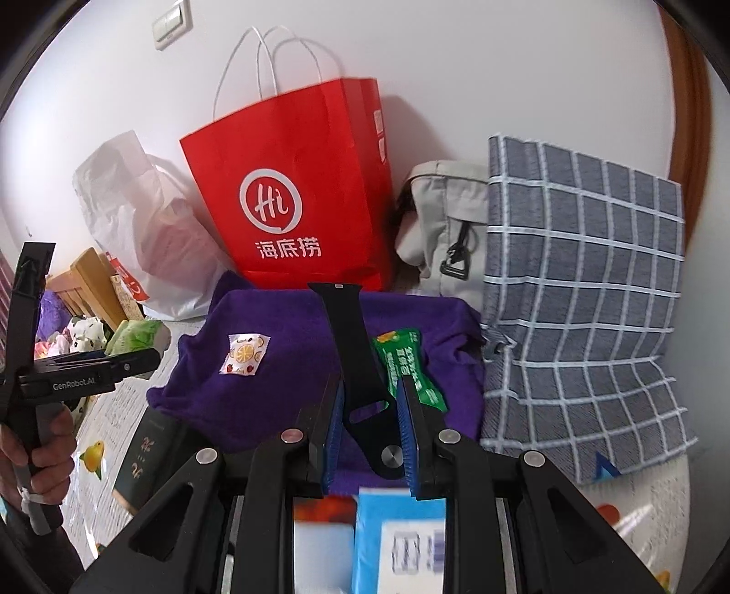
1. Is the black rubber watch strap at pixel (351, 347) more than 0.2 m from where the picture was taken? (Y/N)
N.
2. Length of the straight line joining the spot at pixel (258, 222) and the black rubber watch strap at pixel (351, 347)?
0.256 m.
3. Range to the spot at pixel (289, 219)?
0.302 m.
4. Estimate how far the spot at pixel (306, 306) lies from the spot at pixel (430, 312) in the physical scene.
0.155 m.
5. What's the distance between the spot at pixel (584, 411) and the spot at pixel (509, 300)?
0.135 m.
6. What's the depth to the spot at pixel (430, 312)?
0.309 m.
